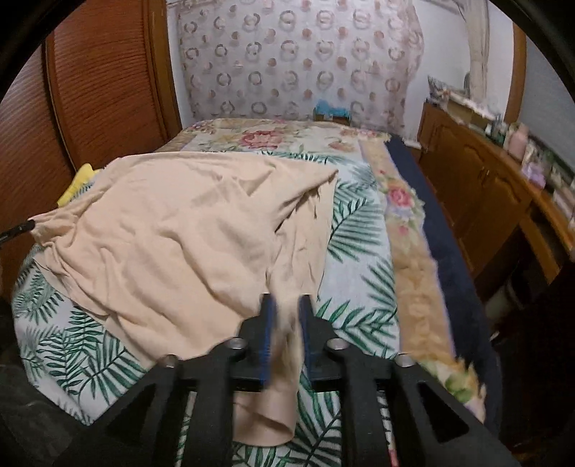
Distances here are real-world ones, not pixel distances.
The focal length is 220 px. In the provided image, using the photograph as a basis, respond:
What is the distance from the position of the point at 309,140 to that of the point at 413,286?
102.3cm

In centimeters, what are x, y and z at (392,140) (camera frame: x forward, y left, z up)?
(126.3, -71.1, 69.9)

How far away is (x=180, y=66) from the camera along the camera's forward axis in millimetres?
1533

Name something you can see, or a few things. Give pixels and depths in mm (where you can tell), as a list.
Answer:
- floral quilt (266, 138): 1224 mm
- bed (363, 230)

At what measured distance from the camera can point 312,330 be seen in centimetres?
8.8

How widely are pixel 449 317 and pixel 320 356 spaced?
0.532 metres

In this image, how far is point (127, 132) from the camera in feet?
3.023

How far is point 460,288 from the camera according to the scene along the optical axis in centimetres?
46.7

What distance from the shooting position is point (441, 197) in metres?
1.377

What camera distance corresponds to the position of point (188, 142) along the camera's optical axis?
1234mm

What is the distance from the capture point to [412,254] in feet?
1.826

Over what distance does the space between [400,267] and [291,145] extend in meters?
0.896

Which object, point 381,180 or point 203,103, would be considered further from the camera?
point 203,103

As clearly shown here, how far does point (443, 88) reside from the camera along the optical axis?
49.94 inches

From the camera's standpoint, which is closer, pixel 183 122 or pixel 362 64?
pixel 362 64

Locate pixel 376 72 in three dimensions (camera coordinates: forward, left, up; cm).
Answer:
(142.3, -80.1, 153.7)

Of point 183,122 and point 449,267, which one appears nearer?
point 449,267

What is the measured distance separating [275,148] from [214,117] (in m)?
1.358
